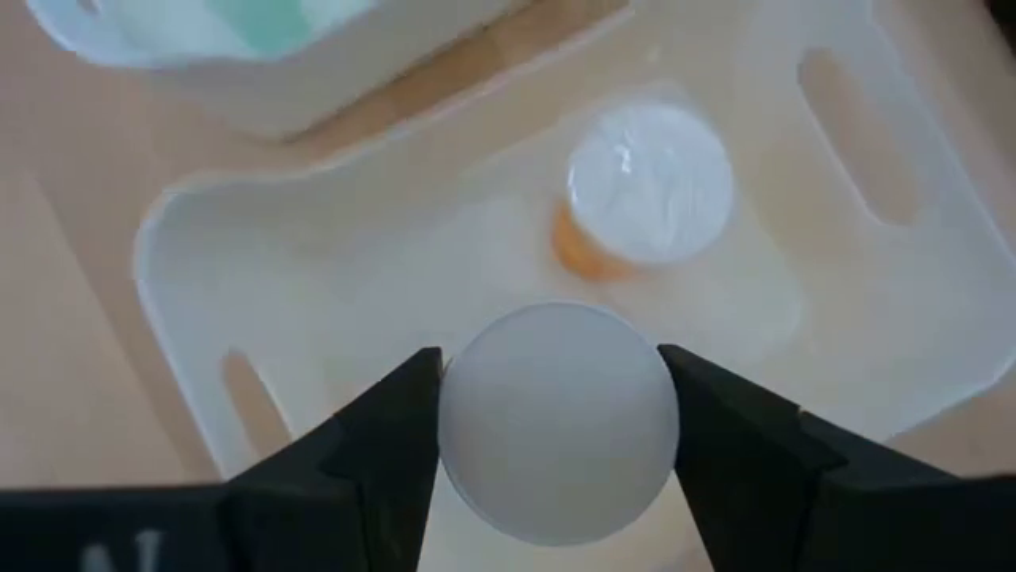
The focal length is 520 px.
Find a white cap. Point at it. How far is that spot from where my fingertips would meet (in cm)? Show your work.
Where the fingertips would meet: at (555, 370), depth ≈ 10.9 cm
White cap: at (559, 396), depth ≈ 9.0 cm
Ahead = object depth - fingertip depth = 9.0 - 10.9 = -1.9 cm
Right of the fingertips ≈ -0.1 cm
Down from the fingertips ≈ 0.1 cm
Distance = √(ahead² + right² + down²) = √((-1.9)² + (-0.1)² + 0.1²) = 1.9 cm
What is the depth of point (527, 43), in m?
0.21
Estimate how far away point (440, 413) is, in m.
0.09
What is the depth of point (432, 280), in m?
0.20
